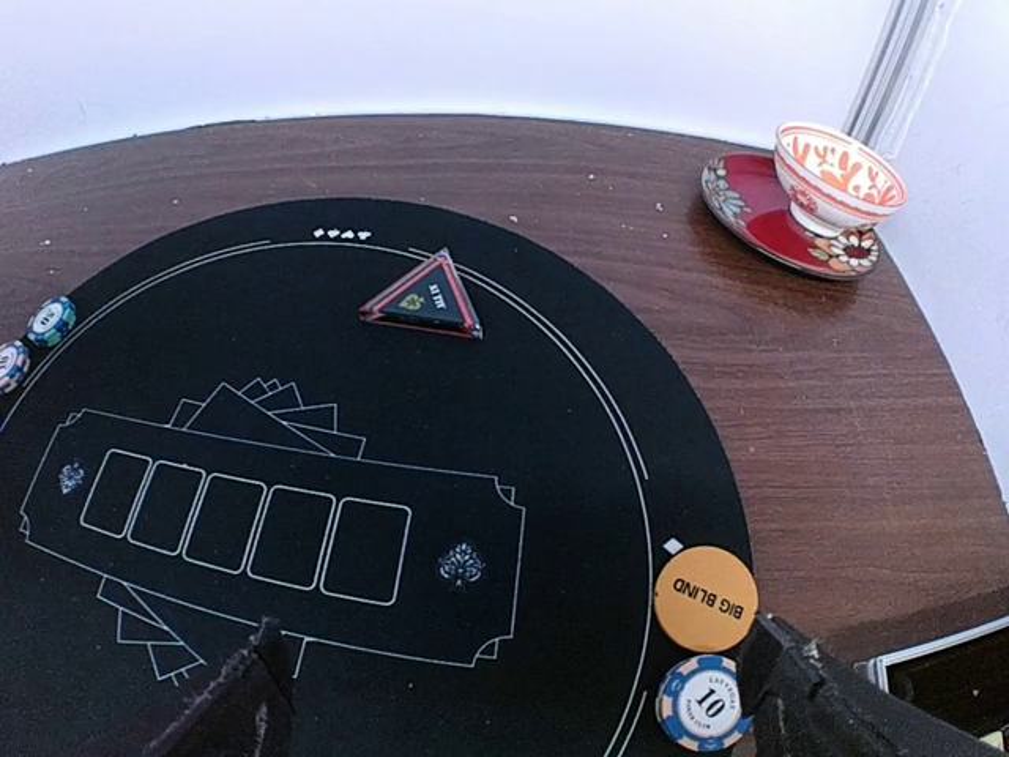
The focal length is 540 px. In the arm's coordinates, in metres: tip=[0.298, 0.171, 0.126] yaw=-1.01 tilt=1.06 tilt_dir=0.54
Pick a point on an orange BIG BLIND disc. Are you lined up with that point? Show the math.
Orange BIG BLIND disc: at (705, 590)
Going straight down, the gripper lands at: (511, 693)
Error right in the image ≈ 0.084 m
Error up in the image ≈ 0.039 m
Image right, in the arm's axes = (cos(yaw), sin(yaw)) = (cos(-1.01), sin(-1.01)) = (0.532, -0.847)
Image up, in the arm's axes = (-sin(yaw), cos(yaw)) = (0.847, 0.532)
Move = error right × image right + error up × image up = 0.084 × (0.532, -0.847) + 0.039 × (0.847, 0.532) = (0.078, -0.050) m
Goal = tip + move = (0.298, 0.171) + (0.078, -0.050) = (0.376, 0.121) m
Distance to move = √(0.078² + (-0.050)²) = 0.093 m
Lined up (within 0.02 m)? 0.093 ≥ 0.02, so no
